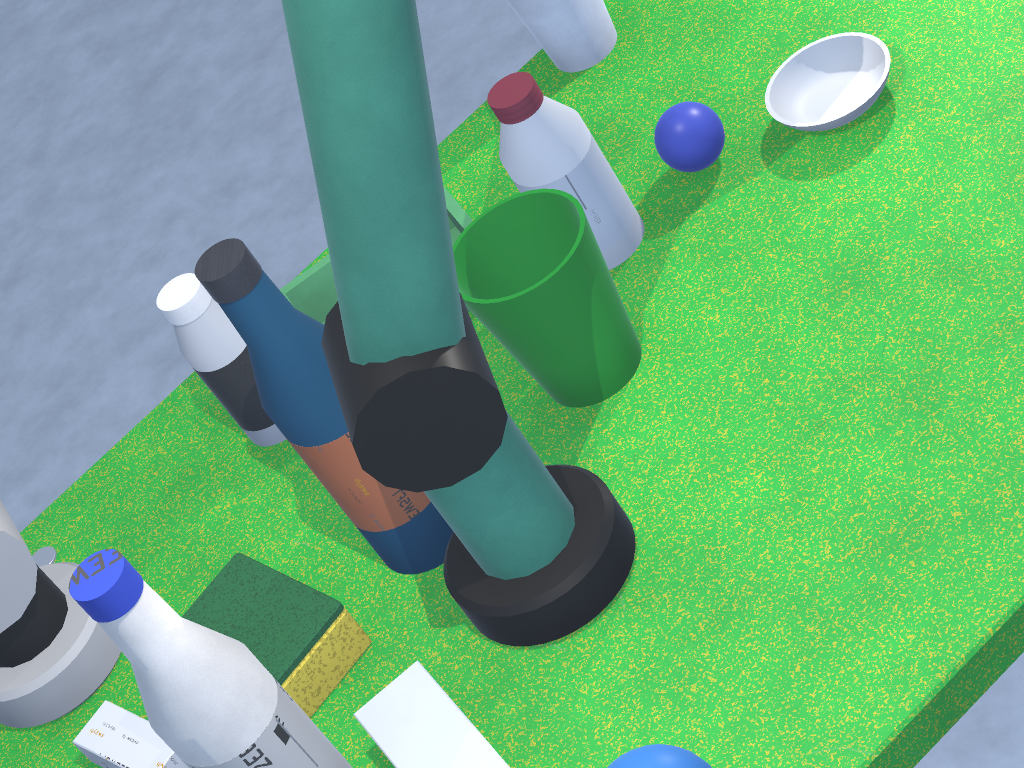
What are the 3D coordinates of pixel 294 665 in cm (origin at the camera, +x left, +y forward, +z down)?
(11.7, 135.9, 15.2)

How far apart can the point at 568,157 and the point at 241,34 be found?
84.10 inches

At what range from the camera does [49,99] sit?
11.985ft

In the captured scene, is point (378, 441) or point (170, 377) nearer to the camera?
point (378, 441)

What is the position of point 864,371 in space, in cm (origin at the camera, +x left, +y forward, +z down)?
(-19.1, 136.2, -0.7)

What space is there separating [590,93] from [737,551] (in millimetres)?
435

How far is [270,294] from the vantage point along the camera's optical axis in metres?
1.300

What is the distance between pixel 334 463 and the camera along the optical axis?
1353mm

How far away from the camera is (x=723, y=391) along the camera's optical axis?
1.402 metres

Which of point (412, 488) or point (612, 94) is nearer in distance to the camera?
point (412, 488)

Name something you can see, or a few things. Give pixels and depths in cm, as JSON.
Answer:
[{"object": "box", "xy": [124, 741], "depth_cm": 140.2}, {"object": "bottle", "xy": [316, 410], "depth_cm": 132.6}]

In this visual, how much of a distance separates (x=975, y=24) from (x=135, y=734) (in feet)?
2.124

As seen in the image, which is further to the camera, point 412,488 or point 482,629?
point 482,629

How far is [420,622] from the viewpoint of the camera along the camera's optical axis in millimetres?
1390

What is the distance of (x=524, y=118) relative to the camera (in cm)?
145.1

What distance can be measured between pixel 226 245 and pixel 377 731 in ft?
0.858

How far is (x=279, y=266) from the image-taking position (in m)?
3.114

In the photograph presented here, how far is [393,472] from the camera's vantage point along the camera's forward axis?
124.3cm
